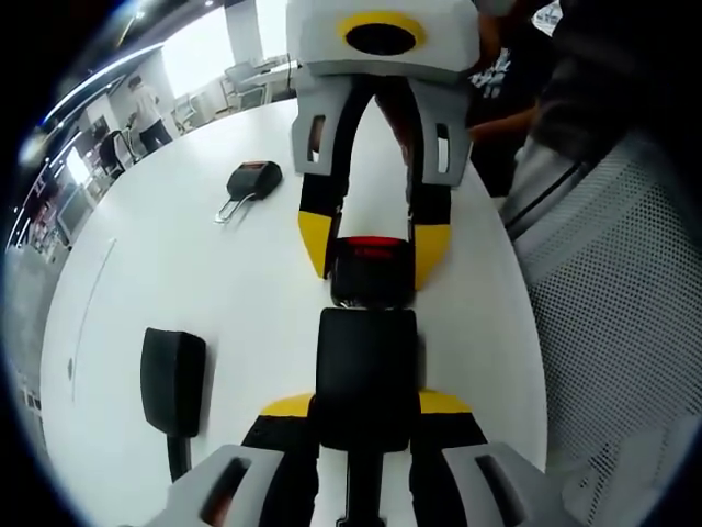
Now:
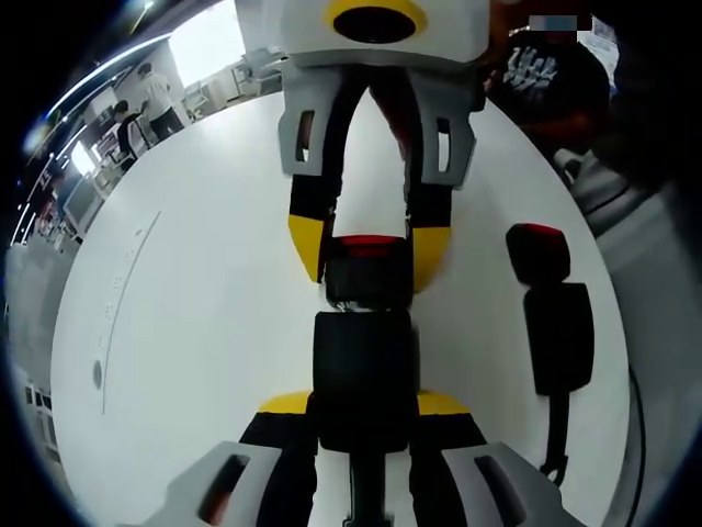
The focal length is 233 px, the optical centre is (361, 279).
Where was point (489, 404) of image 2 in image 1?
hidden
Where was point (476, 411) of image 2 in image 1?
hidden
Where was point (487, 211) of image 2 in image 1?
hidden
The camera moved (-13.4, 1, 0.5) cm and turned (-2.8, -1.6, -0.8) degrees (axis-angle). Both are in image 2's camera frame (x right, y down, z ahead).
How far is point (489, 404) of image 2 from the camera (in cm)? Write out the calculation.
Same point in image 1: hidden, so can't triangulate
Depth: about 11.3 cm
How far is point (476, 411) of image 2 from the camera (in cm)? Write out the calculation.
Same point in image 1: hidden, so can't triangulate
Depth: about 11.3 cm
